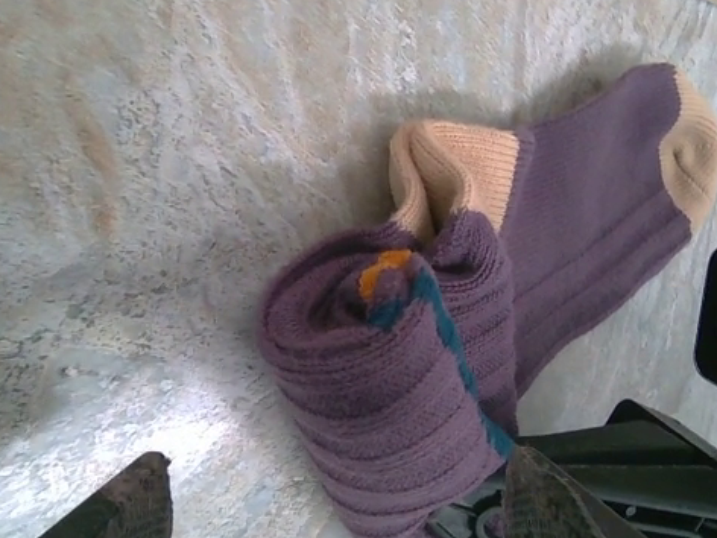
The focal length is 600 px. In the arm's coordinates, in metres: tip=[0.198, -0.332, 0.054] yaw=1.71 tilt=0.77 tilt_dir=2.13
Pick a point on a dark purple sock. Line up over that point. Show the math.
Dark purple sock: at (394, 412)
Going straight down, the gripper lands at: (197, 400)
Gap right in the image ≈ 0.020 m
Gap up in the image ≈ 0.003 m
Image right, in the arm's axes = (cos(yaw), sin(yaw)) = (cos(1.71), sin(1.71)) = (-0.139, 0.990)
Image up, in the arm's axes = (-sin(yaw), cos(yaw)) = (-0.990, -0.139)
Move = gap right * image right + gap up * image up = 0.020 * (-0.139, 0.990) + 0.003 * (-0.990, -0.139) = (-0.006, 0.019) m
Target = tip + move = (0.198, -0.332) + (-0.006, 0.019) = (0.192, -0.313) m
Distance to move = sqrt((-0.006)^2 + 0.019^2) = 0.01992 m
Lined up before moving (within 0.02 m)? 0.01992 < 0.02, so yes
